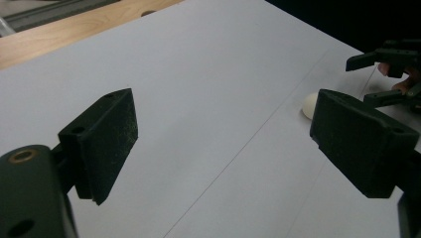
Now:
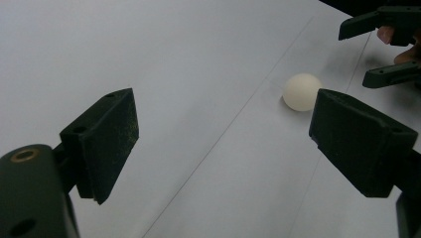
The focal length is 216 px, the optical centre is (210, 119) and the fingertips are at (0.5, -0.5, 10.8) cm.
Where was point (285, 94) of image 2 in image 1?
[304, 107]
